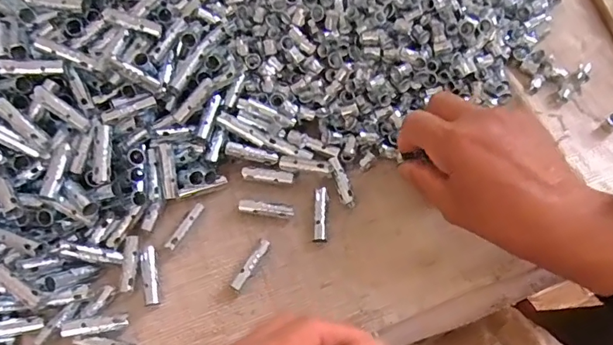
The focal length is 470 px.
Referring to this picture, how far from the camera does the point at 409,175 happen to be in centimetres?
33.3

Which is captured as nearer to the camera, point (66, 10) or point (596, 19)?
point (66, 10)

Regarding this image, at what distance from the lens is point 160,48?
33.7 centimetres

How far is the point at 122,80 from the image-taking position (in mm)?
327

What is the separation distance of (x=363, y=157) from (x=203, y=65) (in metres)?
0.136

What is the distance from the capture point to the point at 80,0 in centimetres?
33.4

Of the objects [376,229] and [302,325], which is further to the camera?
[376,229]

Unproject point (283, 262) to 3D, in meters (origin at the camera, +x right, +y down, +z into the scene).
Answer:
(-0.016, 0.062, 0.325)

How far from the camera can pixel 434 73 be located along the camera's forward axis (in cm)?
35.1

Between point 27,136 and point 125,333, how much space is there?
0.144 meters

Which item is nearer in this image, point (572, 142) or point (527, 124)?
point (527, 124)

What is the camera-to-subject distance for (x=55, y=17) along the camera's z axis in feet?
1.103

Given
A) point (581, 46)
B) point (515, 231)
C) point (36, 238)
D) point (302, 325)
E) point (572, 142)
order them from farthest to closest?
1. point (581, 46)
2. point (572, 142)
3. point (36, 238)
4. point (515, 231)
5. point (302, 325)

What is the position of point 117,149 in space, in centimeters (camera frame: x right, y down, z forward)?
(-13.1, -1.6, 32.6)

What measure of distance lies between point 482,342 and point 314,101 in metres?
0.217

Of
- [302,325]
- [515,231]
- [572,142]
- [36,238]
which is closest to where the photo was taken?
[302,325]

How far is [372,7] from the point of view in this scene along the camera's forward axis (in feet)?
1.130

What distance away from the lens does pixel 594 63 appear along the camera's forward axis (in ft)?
1.218

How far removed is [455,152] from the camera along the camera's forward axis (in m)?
0.266

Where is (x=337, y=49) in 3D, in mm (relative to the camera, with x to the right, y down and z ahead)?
(23, -91, 350)

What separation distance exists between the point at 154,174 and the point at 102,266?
0.072 meters

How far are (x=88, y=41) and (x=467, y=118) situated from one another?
0.868 ft

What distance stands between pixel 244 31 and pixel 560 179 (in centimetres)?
24.7
